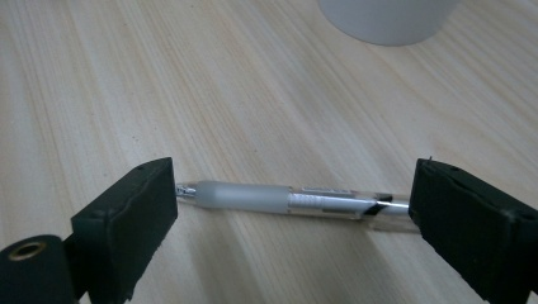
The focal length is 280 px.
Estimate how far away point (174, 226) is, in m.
0.12
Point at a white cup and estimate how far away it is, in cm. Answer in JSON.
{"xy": [386, 22], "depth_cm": 14.6}
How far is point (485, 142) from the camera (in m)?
0.14
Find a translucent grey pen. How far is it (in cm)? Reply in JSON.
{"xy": [315, 202], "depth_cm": 11.6}
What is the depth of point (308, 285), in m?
0.11
